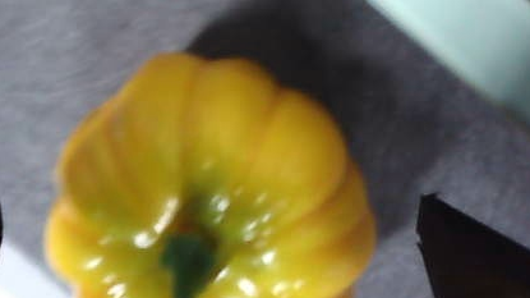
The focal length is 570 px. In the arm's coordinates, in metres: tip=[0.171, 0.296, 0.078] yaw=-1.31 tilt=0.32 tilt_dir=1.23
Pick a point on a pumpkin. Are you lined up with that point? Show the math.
Pumpkin: pixel (212, 215)
Spot straight below the gripper: (216, 213)
Offset right in the picture ≈ 0.000 m
Offset up in the picture ≈ 0.000 m
Picture right, in the arm's axes = (cos(yaw), sin(yaw)) = (cos(-1.31), sin(-1.31)) = (0.258, -0.966)
Picture up, in the arm's axes = (-sin(yaw), cos(yaw)) = (0.966, 0.258)
Move = offset right × picture right + offset up × picture up = 0.000 × (0.258, -0.966) + 0.000 × (0.966, 0.258) = (0.000, 0.000) m
Target = tip + move = (0.171, 0.296) + (0.000, 0.000) = (0.171, 0.296) m
Distance to move = √(0.000² + 0.000²) = 0.000 m
Lined up (within 0.02 m)? 0.000 < 0.02, so yes
